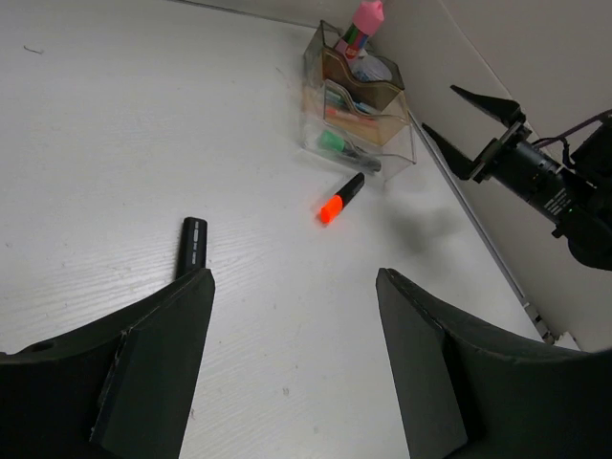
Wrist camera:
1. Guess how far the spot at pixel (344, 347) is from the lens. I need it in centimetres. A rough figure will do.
about 41 cm
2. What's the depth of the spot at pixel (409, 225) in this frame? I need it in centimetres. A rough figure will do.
about 57 cm
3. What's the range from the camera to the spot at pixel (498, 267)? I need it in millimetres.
about 648 mm
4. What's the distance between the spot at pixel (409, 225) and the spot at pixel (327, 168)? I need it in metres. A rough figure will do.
about 0.15 m
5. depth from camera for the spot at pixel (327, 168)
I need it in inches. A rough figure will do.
about 21 in
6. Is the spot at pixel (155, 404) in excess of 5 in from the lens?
no
